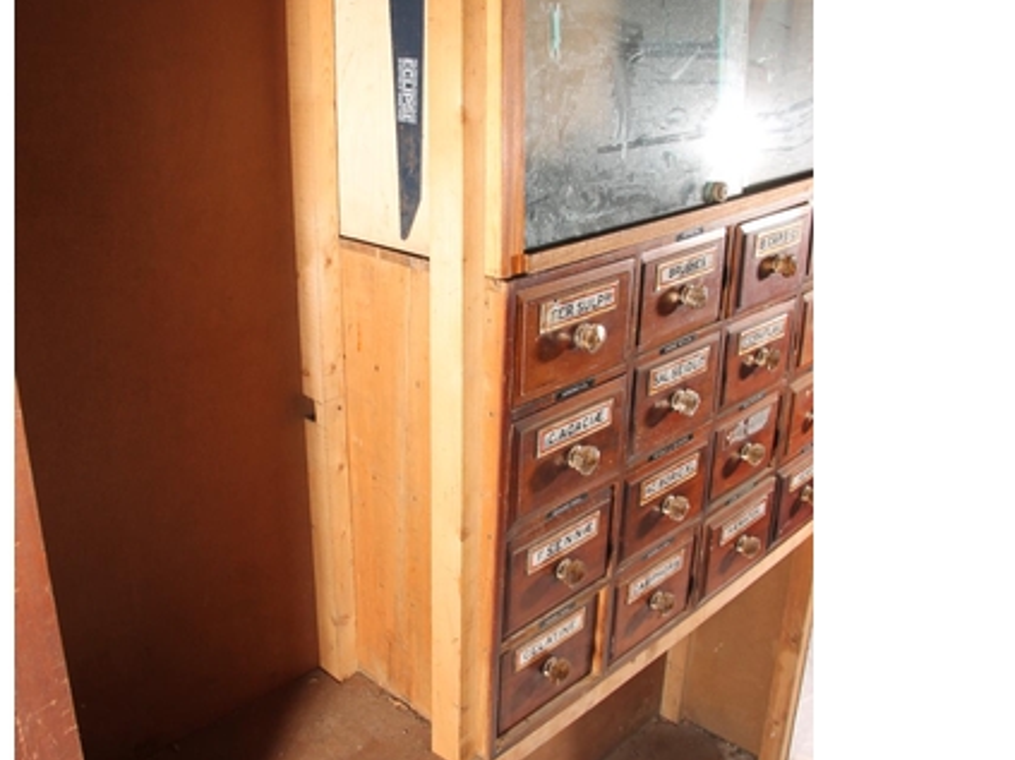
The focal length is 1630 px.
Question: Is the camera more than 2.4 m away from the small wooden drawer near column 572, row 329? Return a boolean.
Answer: False

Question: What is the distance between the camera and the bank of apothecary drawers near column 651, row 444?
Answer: Approx. 1.76 m

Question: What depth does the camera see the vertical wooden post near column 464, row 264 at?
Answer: Approx. 1.52 m

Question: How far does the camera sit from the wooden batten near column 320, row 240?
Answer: Approx. 1.68 m

